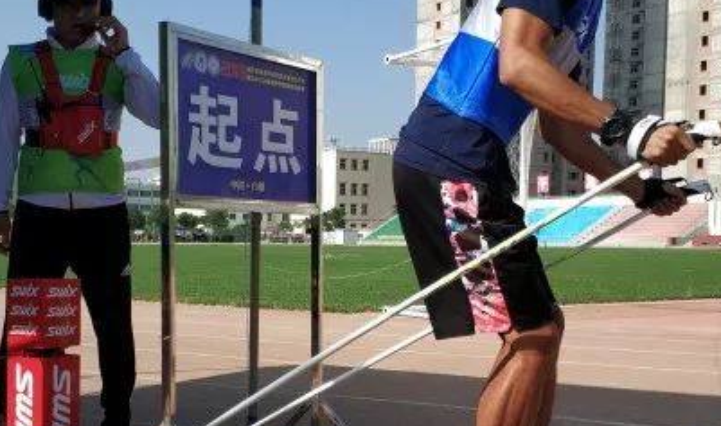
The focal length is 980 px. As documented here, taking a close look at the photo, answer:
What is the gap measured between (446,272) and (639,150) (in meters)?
0.79

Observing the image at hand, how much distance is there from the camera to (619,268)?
34585mm

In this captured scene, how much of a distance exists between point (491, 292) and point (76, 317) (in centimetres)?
221

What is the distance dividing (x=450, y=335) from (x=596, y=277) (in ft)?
83.6

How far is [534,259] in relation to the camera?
10.7ft

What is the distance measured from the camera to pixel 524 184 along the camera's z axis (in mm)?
10201

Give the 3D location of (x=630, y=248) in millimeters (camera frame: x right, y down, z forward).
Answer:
(18450, 2463, 67612)

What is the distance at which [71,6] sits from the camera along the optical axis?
5082mm

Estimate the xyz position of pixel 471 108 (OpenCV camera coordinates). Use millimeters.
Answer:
(375, -351, 3312)

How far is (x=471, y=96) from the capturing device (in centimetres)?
332

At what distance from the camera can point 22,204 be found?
201 inches

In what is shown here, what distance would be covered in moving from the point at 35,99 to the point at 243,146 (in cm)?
110

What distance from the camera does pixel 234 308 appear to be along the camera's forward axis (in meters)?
16.2

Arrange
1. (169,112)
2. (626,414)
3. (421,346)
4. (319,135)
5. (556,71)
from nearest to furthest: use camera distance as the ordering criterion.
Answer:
(556,71) → (169,112) → (319,135) → (626,414) → (421,346)

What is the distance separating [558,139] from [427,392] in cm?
418

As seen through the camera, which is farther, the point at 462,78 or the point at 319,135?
the point at 319,135

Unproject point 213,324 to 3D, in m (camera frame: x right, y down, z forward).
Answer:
(-2.00, 1.51, 13.27)

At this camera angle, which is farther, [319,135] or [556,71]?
[319,135]

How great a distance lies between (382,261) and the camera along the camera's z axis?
124 ft

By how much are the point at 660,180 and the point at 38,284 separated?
2.71 metres

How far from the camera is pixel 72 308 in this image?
14.7 ft

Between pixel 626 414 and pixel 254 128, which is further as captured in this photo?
pixel 626 414

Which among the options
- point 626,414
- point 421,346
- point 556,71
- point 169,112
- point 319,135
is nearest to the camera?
point 556,71
